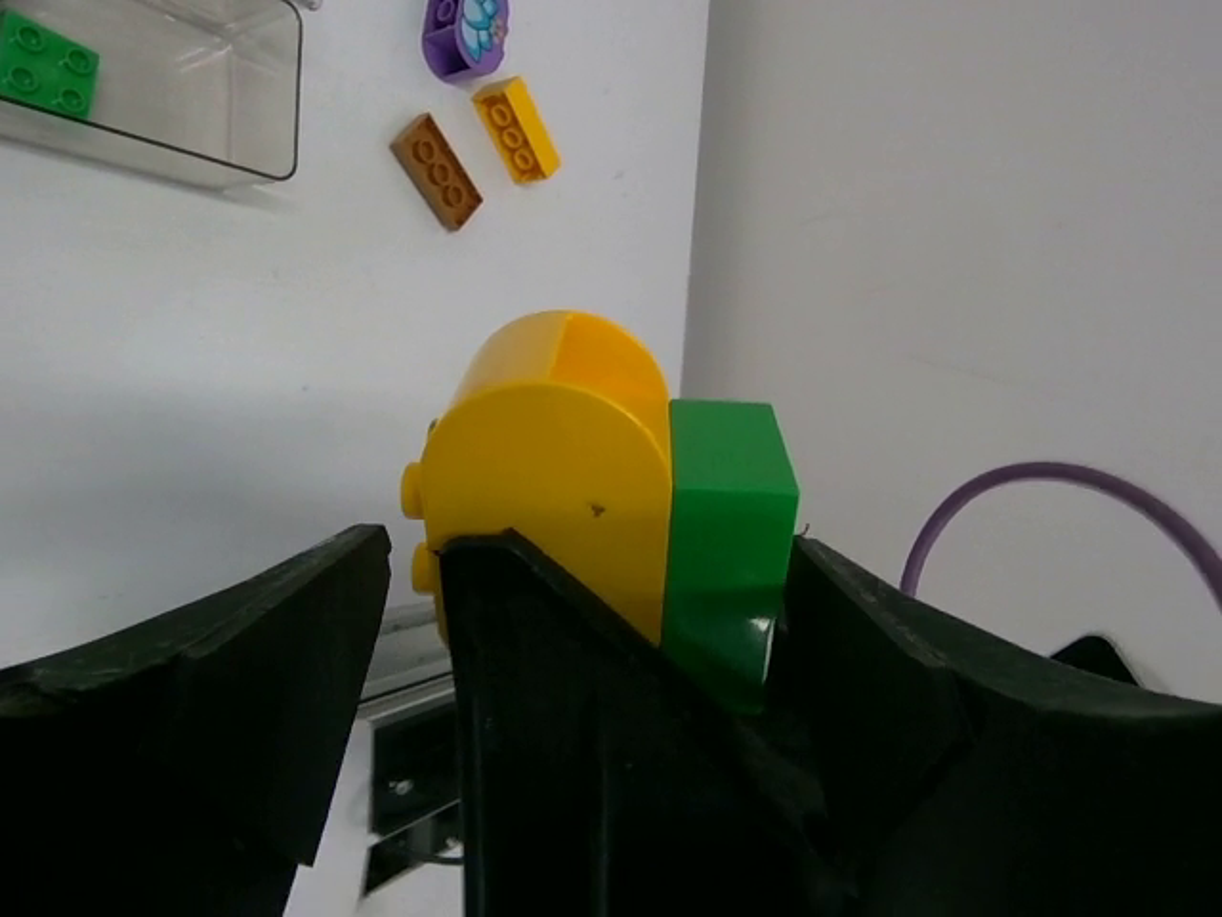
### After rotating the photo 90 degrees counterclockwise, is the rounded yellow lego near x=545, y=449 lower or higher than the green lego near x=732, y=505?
Lower.

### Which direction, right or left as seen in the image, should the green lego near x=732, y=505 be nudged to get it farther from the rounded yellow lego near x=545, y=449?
Right.

